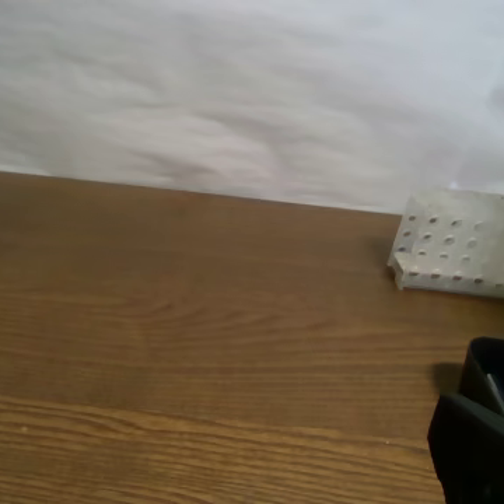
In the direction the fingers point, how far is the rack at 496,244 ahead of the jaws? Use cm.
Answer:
33.7 cm
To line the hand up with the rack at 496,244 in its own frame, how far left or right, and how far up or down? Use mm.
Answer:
275 mm to the right and 114 mm down
